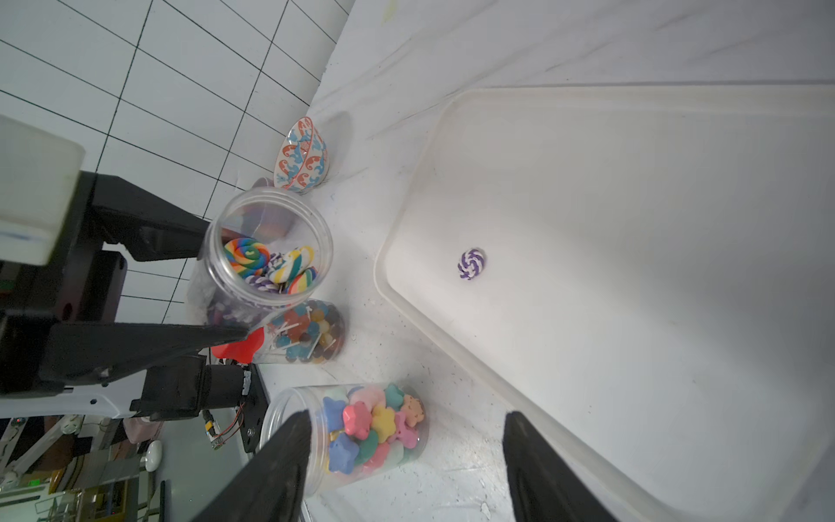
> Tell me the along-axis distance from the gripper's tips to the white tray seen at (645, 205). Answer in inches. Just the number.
4.8
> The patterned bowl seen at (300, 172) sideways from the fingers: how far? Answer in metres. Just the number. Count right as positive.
-0.163
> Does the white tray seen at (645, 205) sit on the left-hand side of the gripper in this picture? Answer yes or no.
no
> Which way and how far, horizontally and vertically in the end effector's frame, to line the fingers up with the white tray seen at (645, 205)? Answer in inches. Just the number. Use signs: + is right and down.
(6.0, -1.3)
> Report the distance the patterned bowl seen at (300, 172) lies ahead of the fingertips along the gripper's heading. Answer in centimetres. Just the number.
38.7
